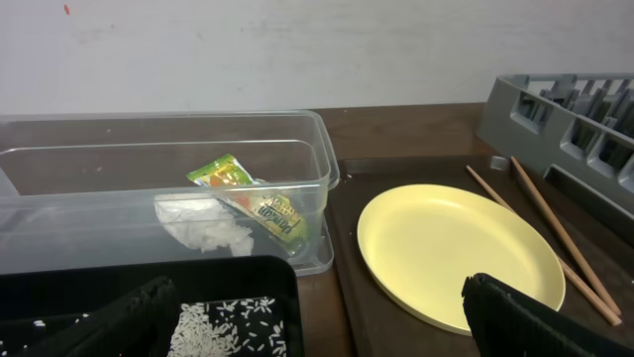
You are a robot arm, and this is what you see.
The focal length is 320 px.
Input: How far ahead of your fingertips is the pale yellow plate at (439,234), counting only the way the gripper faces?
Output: Roughly 20.7 cm.
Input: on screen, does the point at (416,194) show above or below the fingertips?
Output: In the picture, the point at (416,194) is above the fingertips.
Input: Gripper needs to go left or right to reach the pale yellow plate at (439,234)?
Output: Easy: right.
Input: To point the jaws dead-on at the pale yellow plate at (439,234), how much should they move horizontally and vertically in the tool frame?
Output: Move 12.6 cm right and 12.8 cm down.
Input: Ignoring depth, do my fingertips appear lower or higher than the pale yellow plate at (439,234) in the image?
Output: In the image, the fingertips appear lower than the pale yellow plate at (439,234).
